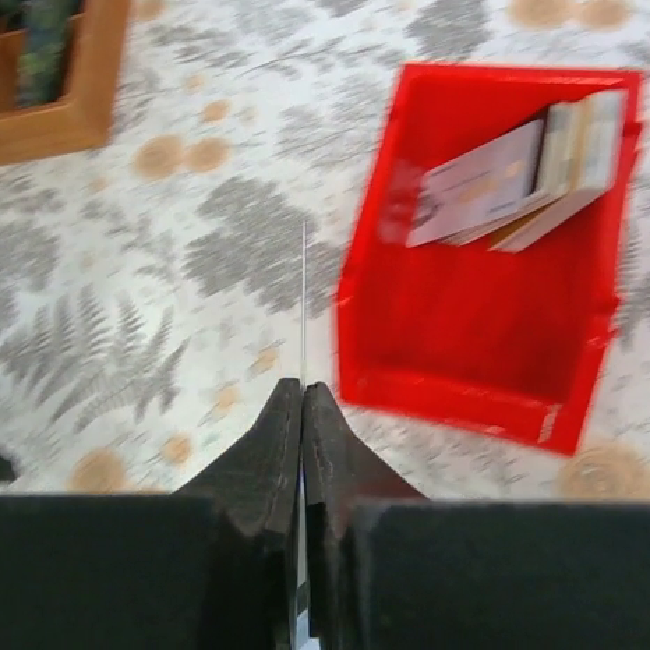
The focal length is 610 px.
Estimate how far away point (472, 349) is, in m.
0.336
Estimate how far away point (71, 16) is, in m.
0.464
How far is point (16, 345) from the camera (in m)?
0.430
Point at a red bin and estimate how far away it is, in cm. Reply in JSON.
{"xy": [476, 325], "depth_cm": 34.0}
